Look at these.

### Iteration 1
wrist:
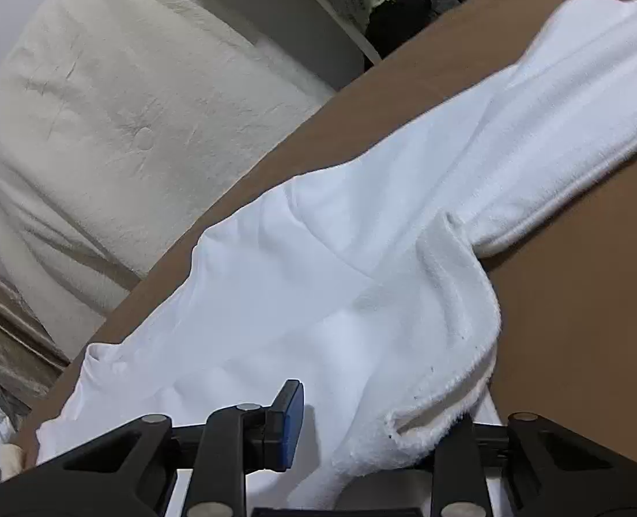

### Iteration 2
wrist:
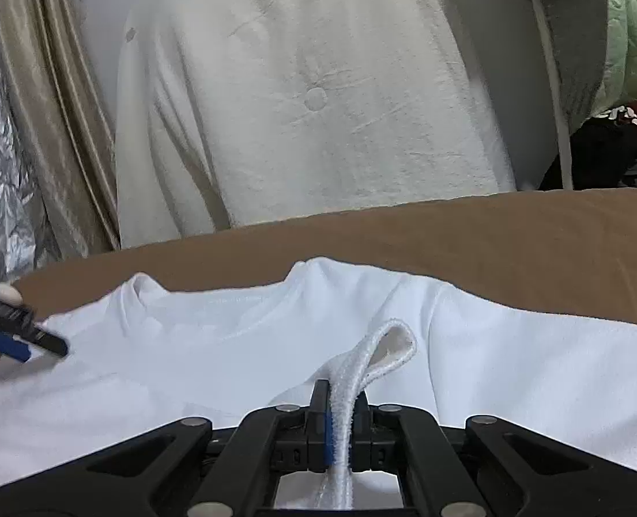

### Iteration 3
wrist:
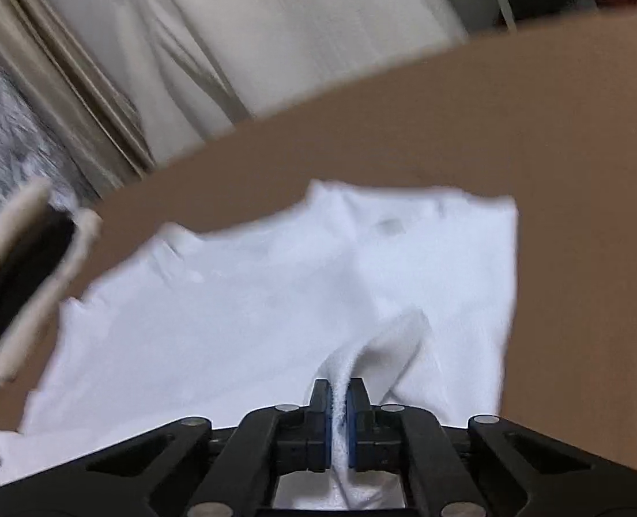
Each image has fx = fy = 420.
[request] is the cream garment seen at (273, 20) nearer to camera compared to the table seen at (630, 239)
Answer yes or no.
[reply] no
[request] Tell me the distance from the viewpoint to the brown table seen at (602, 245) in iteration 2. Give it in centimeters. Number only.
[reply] 29.0
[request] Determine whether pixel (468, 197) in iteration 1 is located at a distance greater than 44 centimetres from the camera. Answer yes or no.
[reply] no
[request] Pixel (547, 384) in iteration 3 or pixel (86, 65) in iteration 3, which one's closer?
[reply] pixel (547, 384) in iteration 3
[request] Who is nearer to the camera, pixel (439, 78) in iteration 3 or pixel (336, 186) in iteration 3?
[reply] pixel (336, 186) in iteration 3
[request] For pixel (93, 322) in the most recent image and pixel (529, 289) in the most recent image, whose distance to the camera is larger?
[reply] pixel (93, 322) in the most recent image
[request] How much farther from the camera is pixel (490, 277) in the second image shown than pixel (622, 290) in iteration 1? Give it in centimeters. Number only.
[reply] 18.5
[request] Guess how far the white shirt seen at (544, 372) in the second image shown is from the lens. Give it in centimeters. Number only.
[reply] 19.1
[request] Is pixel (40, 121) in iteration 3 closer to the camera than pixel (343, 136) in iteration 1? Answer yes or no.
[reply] no
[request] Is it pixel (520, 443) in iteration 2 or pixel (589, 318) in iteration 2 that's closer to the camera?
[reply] pixel (520, 443) in iteration 2
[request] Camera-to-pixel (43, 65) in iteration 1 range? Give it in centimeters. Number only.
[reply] 65.2
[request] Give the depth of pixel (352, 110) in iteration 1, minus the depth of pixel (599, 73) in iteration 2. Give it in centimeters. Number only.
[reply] -13.8
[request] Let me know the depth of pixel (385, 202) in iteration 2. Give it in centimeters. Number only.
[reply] 68.9
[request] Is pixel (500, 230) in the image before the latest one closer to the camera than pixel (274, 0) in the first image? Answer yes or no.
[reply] yes
